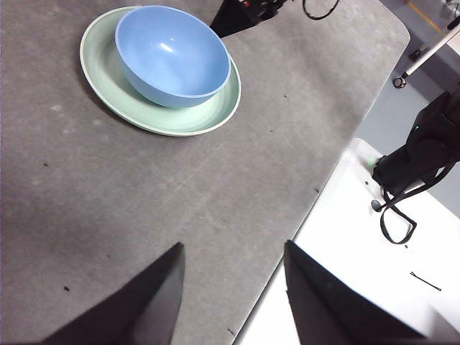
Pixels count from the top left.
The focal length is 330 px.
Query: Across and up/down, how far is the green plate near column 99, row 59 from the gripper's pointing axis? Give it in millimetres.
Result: It's 163 millimetres left and 61 millimetres up.
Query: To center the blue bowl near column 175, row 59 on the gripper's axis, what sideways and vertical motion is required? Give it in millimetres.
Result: Shift 83 millimetres left and 60 millimetres up.
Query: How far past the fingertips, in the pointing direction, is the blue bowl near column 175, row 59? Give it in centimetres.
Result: I'd say 36.5 centimetres.
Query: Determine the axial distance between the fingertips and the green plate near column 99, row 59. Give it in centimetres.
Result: I'd say 30.9 centimetres.
